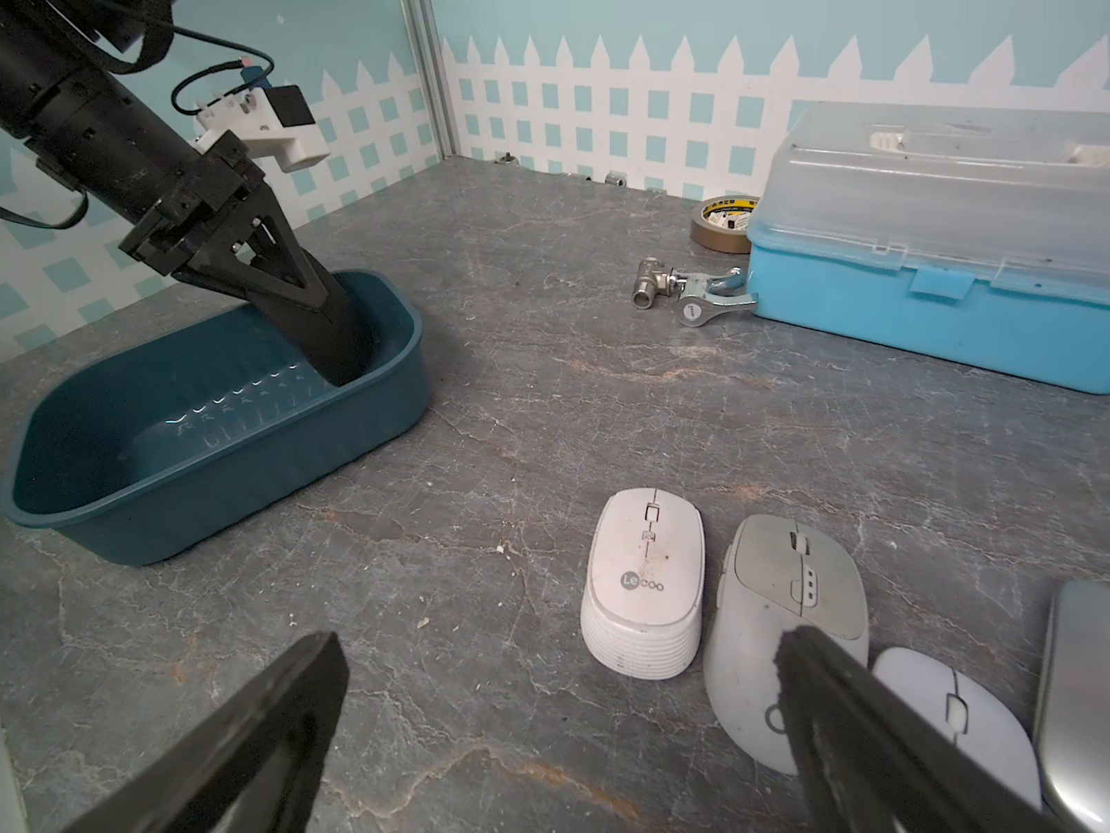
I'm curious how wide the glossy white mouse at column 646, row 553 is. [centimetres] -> 5.6 centimetres
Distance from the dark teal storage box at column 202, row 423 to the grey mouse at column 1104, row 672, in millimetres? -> 567 millimetres
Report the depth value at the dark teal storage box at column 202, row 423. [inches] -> 15.1 inches
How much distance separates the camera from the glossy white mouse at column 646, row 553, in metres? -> 0.236 metres
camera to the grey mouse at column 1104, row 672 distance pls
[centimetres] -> 19.8 centimetres
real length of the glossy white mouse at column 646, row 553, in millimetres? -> 96 millimetres
